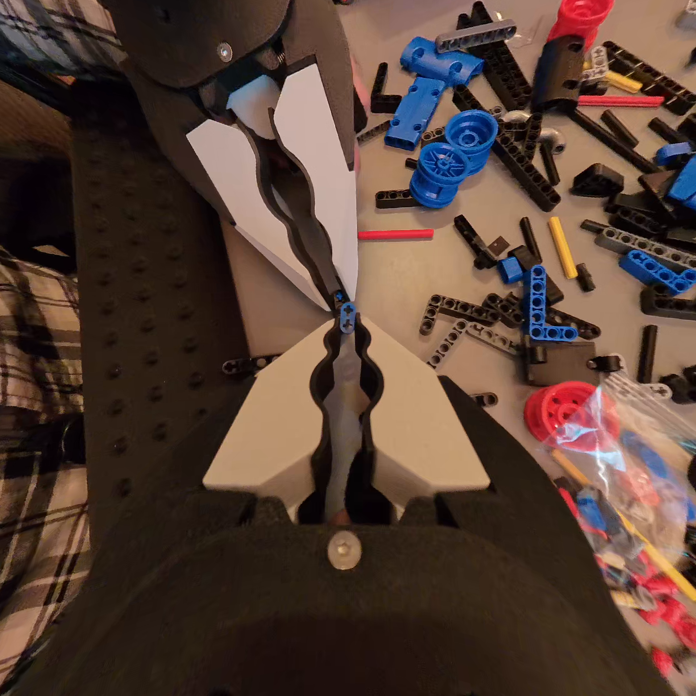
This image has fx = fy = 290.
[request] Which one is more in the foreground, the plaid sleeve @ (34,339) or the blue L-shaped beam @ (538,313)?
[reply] The blue L-shaped beam is nearer the lens.
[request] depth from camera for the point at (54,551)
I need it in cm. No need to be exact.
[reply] The camera is 17 cm from the point at (54,551).
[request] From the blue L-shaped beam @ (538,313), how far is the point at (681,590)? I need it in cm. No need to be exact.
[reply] I'd say 13 cm.
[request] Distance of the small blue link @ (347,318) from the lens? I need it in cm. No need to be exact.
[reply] Maybe 14 cm.
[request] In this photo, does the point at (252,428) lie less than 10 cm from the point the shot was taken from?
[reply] yes
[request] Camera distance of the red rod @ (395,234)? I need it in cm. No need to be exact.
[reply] The depth is 18 cm.
